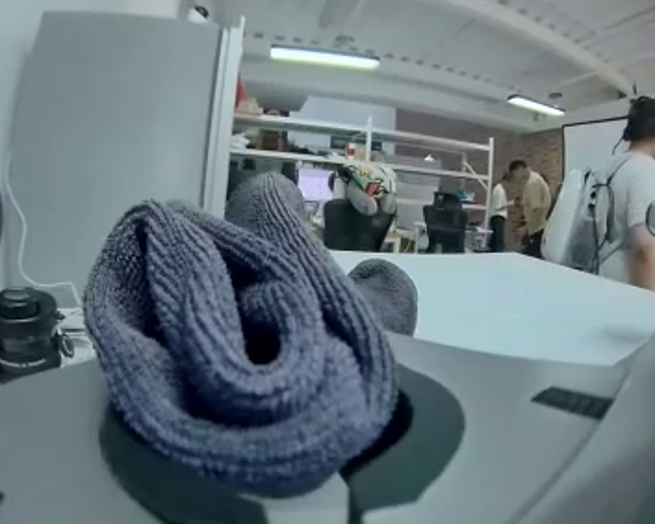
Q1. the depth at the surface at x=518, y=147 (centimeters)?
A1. 481.8

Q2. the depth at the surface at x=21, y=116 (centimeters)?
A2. 36.4

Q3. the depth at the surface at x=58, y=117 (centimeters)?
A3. 40.8

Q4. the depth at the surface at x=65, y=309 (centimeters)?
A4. 49.9

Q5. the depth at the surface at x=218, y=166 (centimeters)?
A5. 59.8

